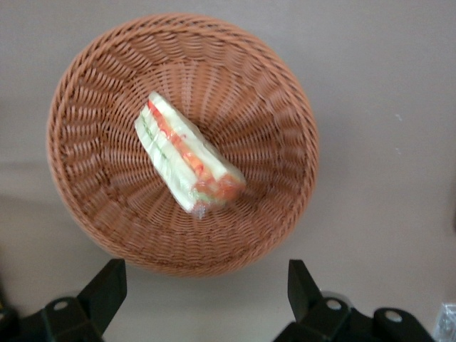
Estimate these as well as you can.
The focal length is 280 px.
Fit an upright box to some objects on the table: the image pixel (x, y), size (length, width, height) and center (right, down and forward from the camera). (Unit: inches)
1. clear plastic package: [198, 177]; [4.7, 2.0, 5.3]; [-1.7, -1.0, 11.0] in

